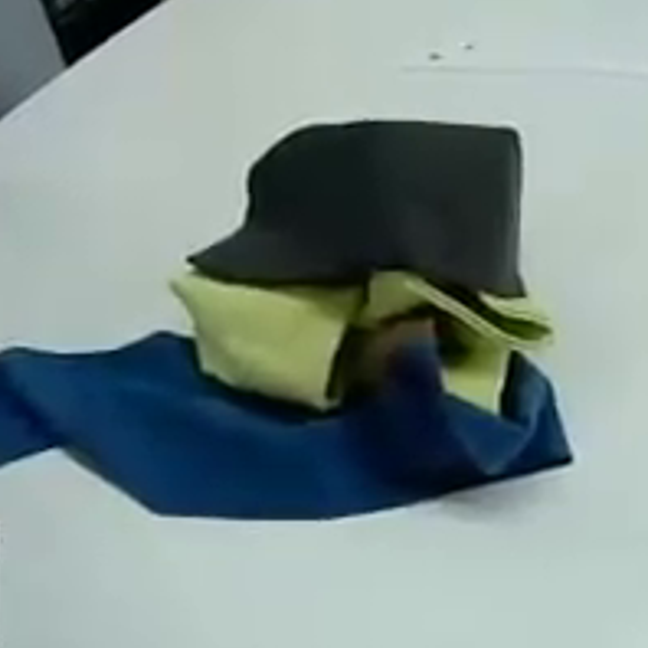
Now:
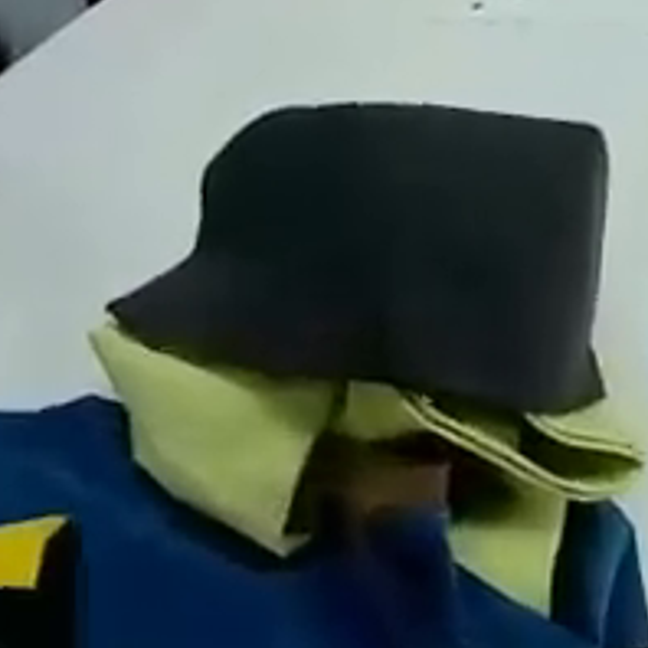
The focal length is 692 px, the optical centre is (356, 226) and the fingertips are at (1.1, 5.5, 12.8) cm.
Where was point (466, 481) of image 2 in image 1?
[445, 334]
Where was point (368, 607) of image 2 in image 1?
[385, 435]
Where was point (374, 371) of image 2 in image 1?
[390, 262]
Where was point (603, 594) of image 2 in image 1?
[533, 409]
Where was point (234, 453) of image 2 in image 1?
[287, 341]
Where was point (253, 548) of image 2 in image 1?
[299, 408]
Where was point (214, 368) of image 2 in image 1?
[271, 287]
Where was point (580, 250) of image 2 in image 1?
[504, 199]
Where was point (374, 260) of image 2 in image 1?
[386, 203]
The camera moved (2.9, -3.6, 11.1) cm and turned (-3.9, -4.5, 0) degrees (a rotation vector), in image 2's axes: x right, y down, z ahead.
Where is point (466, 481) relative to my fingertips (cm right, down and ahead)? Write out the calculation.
In image 1: (445, 334)
Lens distortion: noticeable, but triangulation still works here
Without the rotation = (445, 334) rotated by (3.9, 4.5, 0) degrees = (500, 287)
Disparity in y = 287 - 481 = -194 px
Pixels from centre = 287 - 226 = 61 px
Depth = (focal length · move down - pixels from centre · move ahead) / disparity = (692 · (-3.6) - 61 · 11.1) / (-194) = (-2491.2 - 677.1) / (-194) = -3168.3 / (-194) = 16.3 cm
Right of the camera ≈ 2.7 cm
Down from the camera ≈ 6.4 cm
From the fingertips = (right, down, depth) - fingertips = (2.7, 6.4, 16.3) - (1.1, 5.5, 12.8) = (1.6, 0.9, 3.5) cm
If I closed now, would that point be between the fingertips? no
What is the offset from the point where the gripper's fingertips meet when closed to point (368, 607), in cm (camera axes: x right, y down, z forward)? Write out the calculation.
In image 1: (385, 435)
Lens distortion: too large to triangulate
Estimated depth ≈ 16.4 cm
Right of the camera ≈ 0.3 cm
Down from the camera ≈ 10.1 cm
From the fingertips = (right, down, depth) - fingertips = (0.3, 10.1, 16.4) - (1.1, 5.5, 12.8) = (-0.8, 4.6, 3.6) cm
If I closed now, would that point be between the fingertips? no
